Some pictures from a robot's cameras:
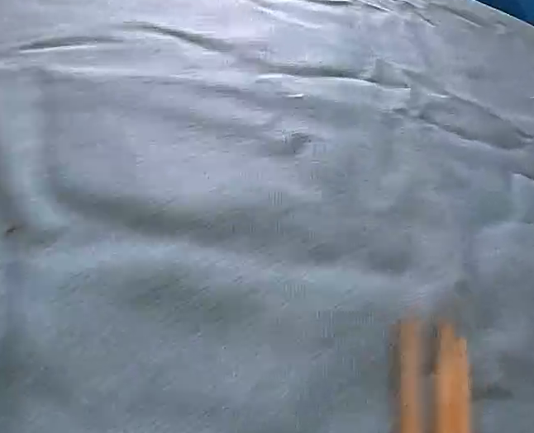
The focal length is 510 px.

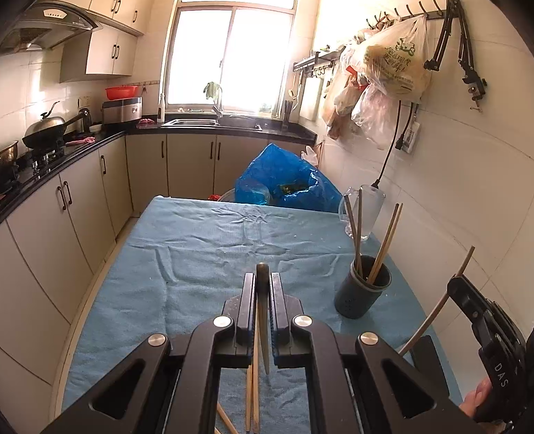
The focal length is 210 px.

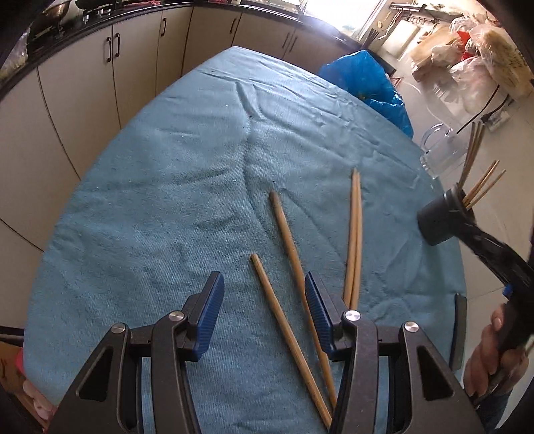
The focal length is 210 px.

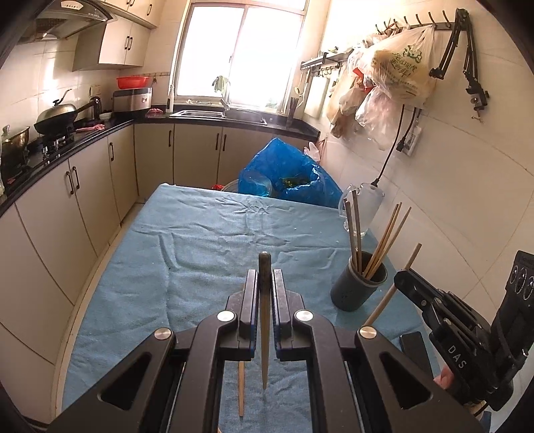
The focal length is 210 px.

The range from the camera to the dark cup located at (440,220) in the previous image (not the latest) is 0.247 m.
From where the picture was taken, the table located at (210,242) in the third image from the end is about 0.483 m away.
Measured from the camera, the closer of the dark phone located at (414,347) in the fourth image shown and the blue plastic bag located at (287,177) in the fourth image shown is the dark phone.
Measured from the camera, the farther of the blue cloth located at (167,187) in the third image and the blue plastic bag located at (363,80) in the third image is the blue plastic bag.
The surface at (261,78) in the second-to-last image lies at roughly 0.318 m from the camera.
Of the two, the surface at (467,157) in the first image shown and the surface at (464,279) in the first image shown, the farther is the surface at (467,157) in the first image shown.
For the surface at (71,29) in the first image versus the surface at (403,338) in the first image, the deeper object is the surface at (71,29) in the first image.
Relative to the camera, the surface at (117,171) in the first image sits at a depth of 0.195 m.
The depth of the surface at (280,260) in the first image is 0.184 m.
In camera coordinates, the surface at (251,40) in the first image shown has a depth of 0.275 m.
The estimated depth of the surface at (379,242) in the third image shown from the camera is 0.232 m.
